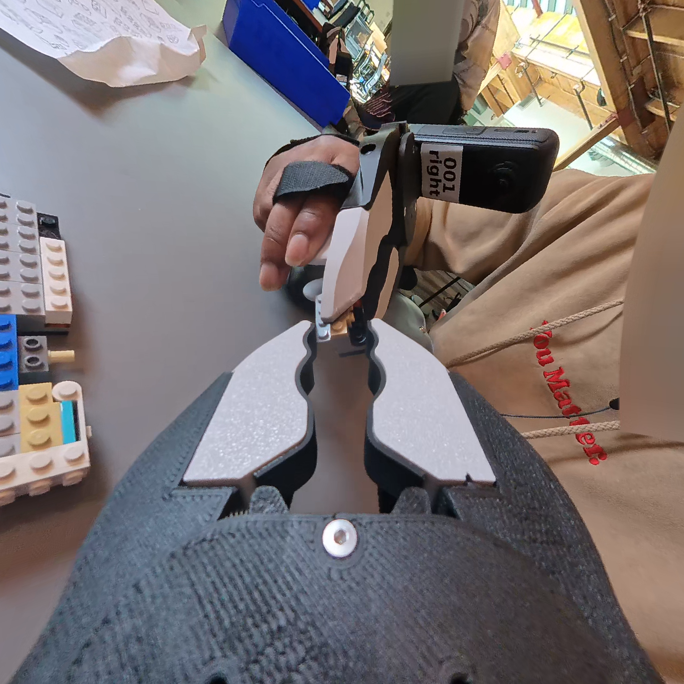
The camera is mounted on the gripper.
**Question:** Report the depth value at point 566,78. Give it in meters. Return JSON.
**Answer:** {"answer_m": 4.640}

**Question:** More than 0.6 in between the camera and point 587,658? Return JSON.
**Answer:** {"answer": true}

